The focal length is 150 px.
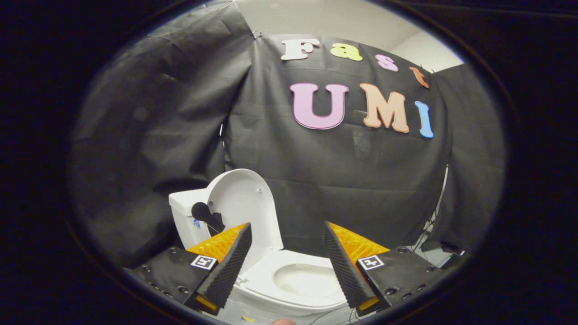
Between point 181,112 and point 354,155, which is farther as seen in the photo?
point 354,155

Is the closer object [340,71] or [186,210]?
[186,210]

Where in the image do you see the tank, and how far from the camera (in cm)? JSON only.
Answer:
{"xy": [182, 211], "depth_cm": 25.8}

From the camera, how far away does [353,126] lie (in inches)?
27.31

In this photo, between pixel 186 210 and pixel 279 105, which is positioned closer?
pixel 186 210

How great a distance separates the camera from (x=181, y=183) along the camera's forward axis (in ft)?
1.416

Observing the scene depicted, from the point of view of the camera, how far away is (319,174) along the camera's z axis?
72.6 centimetres

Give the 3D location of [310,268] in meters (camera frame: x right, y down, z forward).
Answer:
(0.062, 0.406, 0.403)

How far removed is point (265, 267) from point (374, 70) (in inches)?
51.74

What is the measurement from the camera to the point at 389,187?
26.94 inches

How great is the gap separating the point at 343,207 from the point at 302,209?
214 mm

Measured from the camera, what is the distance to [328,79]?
2.253 feet

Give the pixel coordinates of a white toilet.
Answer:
[293, 289]

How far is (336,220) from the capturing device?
0.724 meters

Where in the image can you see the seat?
[266,275]

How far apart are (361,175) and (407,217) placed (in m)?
0.499

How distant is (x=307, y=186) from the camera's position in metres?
0.736

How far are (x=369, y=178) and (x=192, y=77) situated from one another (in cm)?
103.6

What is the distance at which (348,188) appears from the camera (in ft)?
2.330

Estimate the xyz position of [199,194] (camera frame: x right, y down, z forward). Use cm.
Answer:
(-27.0, 8.6, 36.4)
